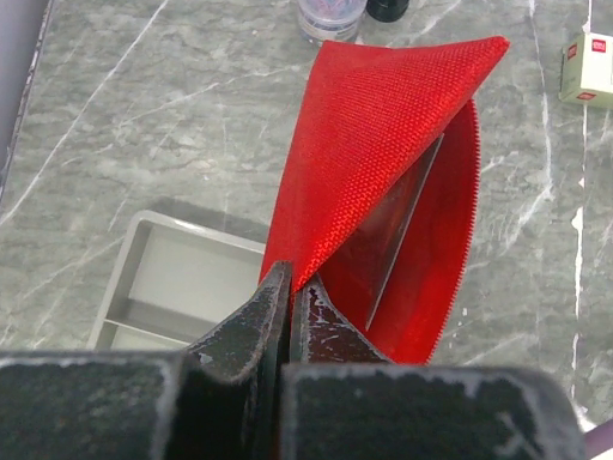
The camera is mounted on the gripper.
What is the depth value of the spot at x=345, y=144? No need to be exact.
The camera is 0.13 metres from the spot at x=345, y=144.
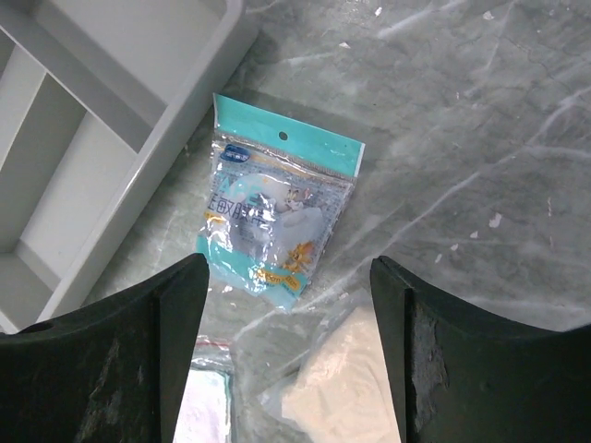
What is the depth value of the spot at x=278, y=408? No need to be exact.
The camera is 0.21 metres from the spot at x=278, y=408.
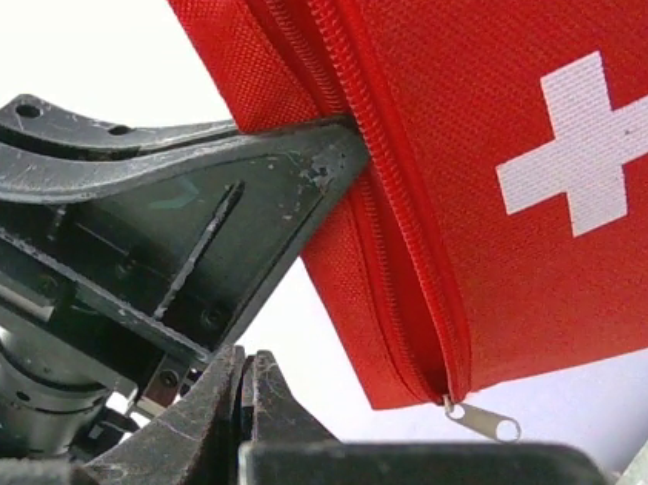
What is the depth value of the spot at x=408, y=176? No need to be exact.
The camera is 0.13 metres from the spot at x=408, y=176.
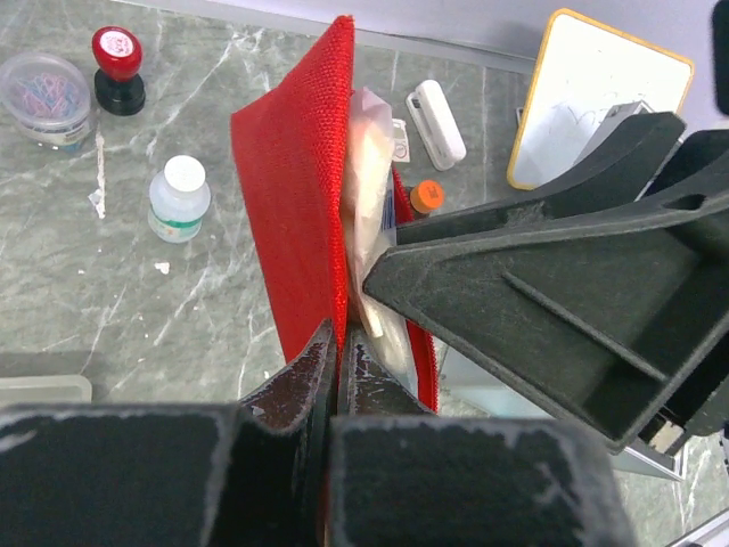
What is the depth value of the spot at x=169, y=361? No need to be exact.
The camera is 0.38 metres from the spot at x=169, y=361.
